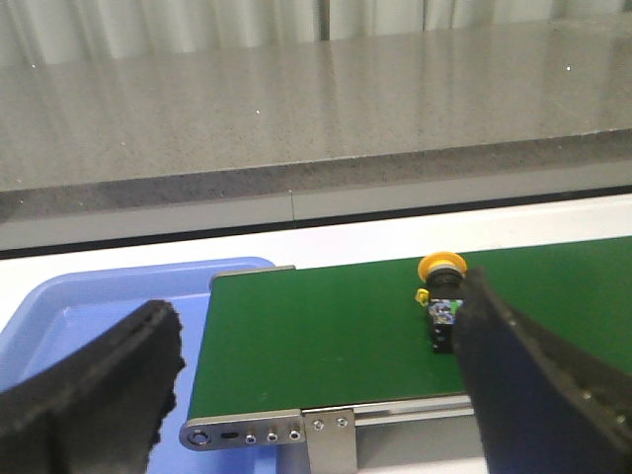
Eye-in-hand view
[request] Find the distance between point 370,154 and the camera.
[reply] 58.4 cm.
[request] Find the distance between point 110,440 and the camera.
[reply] 8.5 cm.
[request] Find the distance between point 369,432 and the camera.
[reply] 38.3 cm.
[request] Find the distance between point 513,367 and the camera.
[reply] 9.0 cm.
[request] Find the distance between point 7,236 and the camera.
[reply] 60.8 cm.
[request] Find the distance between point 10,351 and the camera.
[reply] 45.1 cm.
